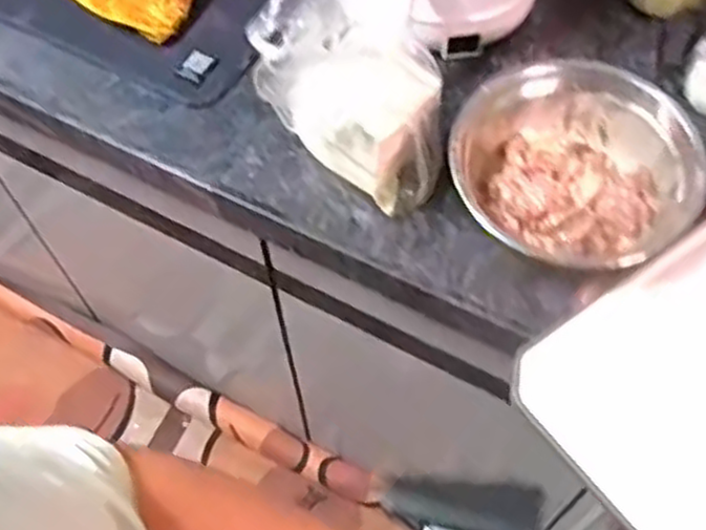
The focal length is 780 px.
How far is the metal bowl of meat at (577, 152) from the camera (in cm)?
59.4
